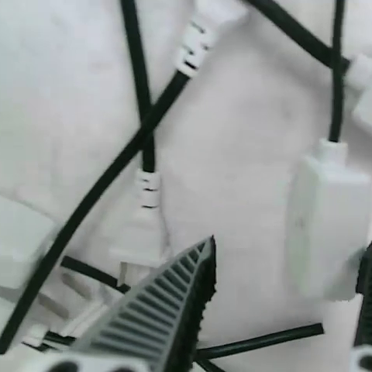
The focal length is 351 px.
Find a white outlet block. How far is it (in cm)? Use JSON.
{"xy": [328, 226], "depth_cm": 11.6}
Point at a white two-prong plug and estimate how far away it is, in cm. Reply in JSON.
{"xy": [140, 242], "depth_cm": 13.8}
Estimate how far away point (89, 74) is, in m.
0.114
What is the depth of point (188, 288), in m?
0.101
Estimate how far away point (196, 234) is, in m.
0.140
